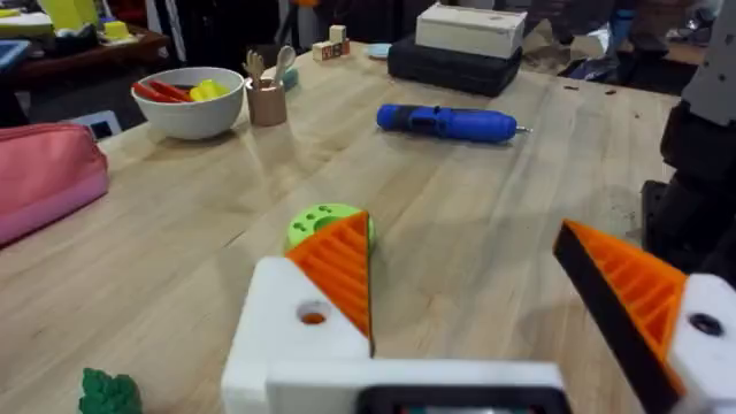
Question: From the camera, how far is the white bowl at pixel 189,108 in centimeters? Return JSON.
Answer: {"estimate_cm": 54.8}

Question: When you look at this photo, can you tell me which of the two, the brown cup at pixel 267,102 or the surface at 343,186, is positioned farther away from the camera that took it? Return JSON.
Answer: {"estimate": "brown cup at pixel 267,102"}

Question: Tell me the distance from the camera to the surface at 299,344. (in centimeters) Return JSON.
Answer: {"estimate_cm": 12.1}

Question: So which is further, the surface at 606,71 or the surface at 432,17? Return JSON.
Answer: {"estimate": "surface at 606,71"}

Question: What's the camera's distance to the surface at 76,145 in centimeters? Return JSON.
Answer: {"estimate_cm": 47.4}

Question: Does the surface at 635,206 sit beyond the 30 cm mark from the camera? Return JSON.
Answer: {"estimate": true}

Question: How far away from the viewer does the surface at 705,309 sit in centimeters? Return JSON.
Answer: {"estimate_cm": 14.0}

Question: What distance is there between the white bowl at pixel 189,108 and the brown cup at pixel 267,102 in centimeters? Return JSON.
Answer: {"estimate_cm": 12.5}

